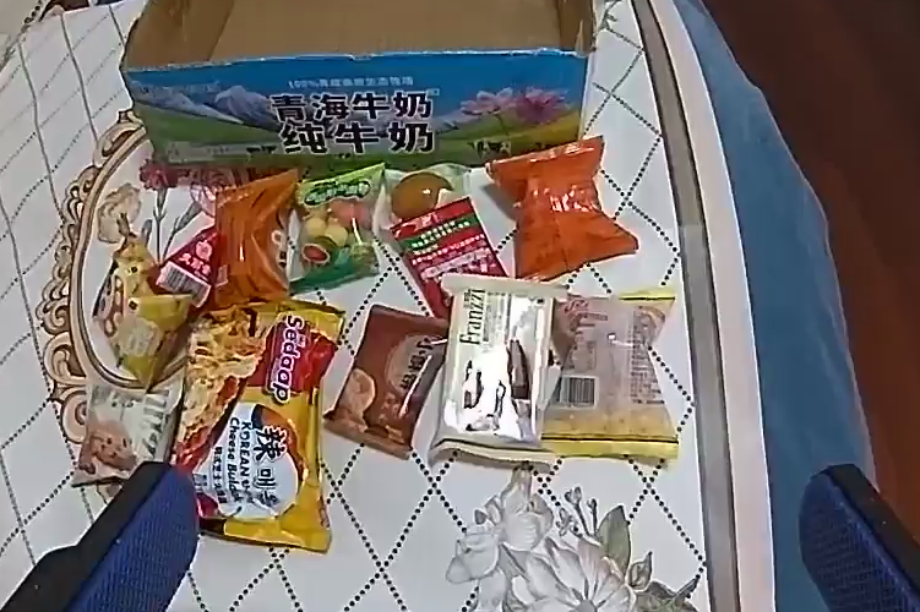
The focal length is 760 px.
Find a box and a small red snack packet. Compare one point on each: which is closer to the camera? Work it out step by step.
Box: pixel (327, 23), depth ≈ 66.6 cm
Small red snack packet: pixel (565, 228), depth ≈ 51.7 cm
Compare the depths: 51.7 < 66.6
Closer to the camera: small red snack packet
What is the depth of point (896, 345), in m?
1.351
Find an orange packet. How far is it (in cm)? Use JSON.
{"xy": [252, 217], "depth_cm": 53.6}
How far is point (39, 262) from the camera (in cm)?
53.6
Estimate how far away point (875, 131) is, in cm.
167.6
